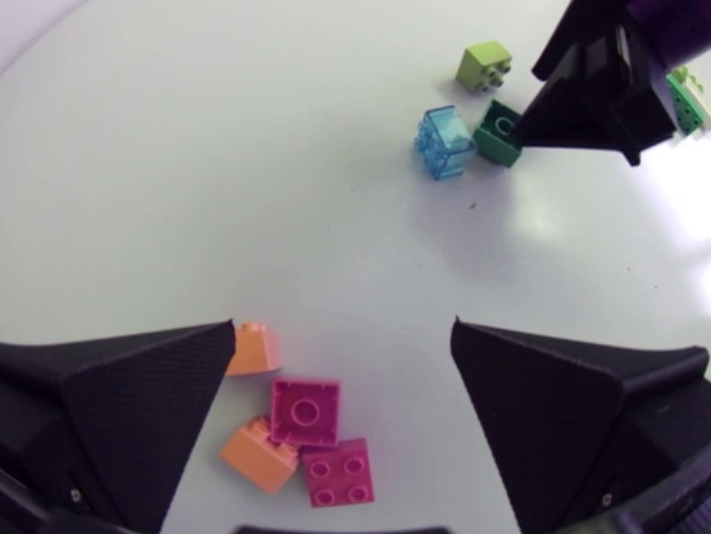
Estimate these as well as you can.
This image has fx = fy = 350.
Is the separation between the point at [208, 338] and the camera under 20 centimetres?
yes

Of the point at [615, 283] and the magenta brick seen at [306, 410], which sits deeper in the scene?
the point at [615, 283]

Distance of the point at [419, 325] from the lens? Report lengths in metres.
around 0.182 metres

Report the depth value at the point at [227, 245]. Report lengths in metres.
around 0.189 metres

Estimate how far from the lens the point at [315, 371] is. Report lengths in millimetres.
around 176 millimetres

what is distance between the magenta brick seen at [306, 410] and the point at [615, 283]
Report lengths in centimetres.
around 21.0 centimetres

